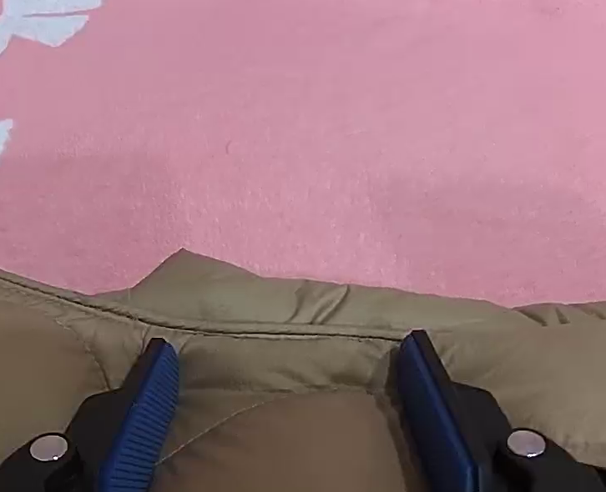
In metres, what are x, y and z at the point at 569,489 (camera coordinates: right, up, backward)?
(0.041, -0.038, -0.065)

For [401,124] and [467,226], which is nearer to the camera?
[467,226]

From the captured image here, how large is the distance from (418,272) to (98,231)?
0.385 ft

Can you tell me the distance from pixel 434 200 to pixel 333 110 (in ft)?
0.217

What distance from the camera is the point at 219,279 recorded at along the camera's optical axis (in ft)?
0.481

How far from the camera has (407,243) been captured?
0.184 m

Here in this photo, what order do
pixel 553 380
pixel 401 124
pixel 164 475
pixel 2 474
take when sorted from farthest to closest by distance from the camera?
pixel 401 124 → pixel 553 380 → pixel 164 475 → pixel 2 474

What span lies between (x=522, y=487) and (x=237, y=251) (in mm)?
129

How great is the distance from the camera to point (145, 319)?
0.448ft

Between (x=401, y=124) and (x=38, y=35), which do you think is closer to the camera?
(x=401, y=124)

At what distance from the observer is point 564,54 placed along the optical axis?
0.263 m

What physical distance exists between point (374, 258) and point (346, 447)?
0.302 ft

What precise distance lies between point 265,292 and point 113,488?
0.255 ft

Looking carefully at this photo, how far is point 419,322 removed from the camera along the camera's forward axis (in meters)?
0.138

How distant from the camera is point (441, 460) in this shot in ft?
0.272

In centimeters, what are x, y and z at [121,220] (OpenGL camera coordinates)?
(-6.8, 0.9, -18.5)

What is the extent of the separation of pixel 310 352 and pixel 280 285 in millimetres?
24

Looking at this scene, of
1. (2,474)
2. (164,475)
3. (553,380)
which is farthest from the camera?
(553,380)

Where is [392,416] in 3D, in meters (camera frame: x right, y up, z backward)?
(0.019, -0.037, -0.104)

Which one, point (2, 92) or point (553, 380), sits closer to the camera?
point (553, 380)

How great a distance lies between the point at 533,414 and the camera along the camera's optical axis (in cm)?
10.6

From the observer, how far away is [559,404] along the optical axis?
108 millimetres

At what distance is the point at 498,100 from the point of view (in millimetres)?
238
